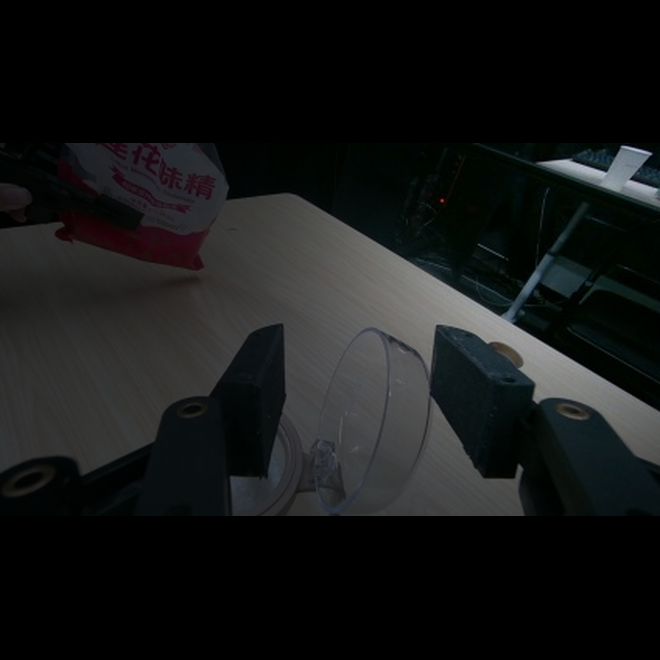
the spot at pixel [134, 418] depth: 281 millimeters
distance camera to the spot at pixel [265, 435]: 76 millimeters
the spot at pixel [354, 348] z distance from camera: 173 millimeters
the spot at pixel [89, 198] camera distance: 305 millimeters
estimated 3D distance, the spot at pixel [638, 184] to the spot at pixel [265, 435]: 1466 millimeters
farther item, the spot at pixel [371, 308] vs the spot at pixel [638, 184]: the spot at pixel [638, 184]
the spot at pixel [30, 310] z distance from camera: 348 millimeters
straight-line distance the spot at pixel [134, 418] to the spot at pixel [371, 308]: 308 millimeters
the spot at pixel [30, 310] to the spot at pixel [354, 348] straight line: 368 millimeters
